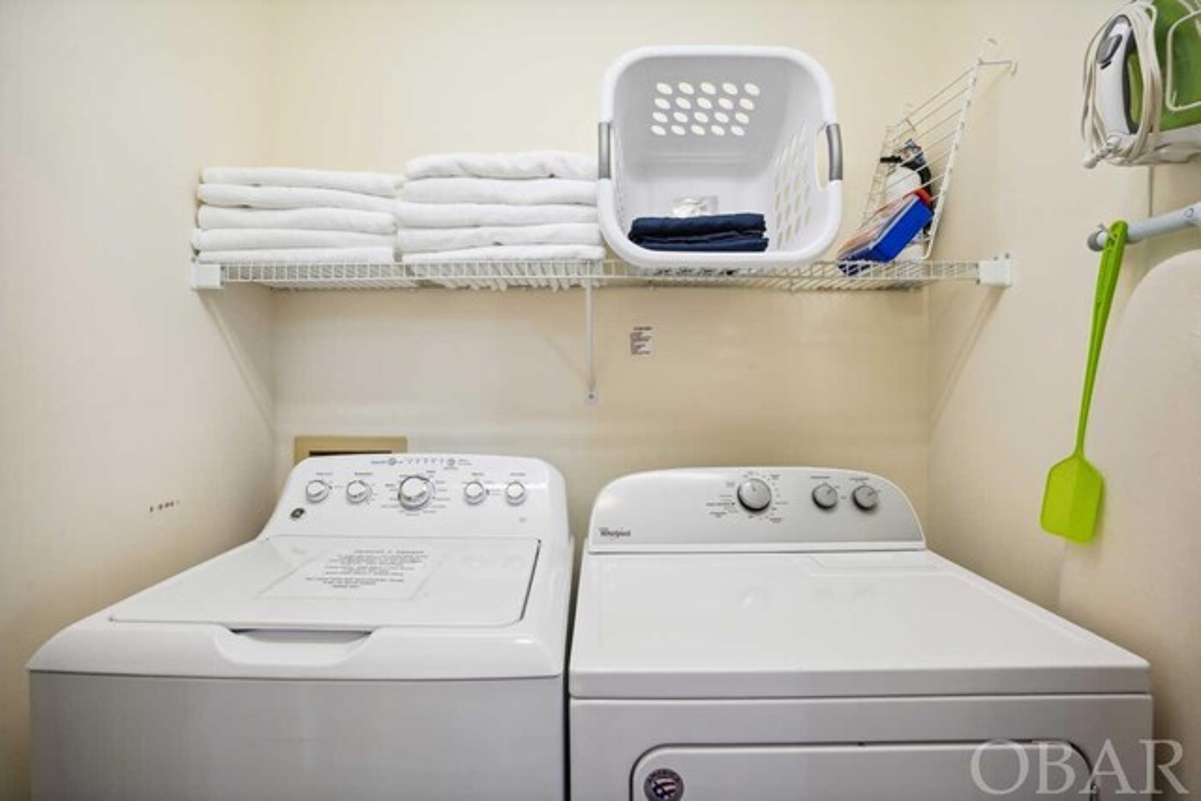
the navy blue folded clothing located at (697, 227) depth value: 106.1 cm
width of the white plastic laundry basket located at (721, 149) in scene: 45.3 cm
measured depth of the white plastic laundry basket located at (721, 149): 123.8 cm
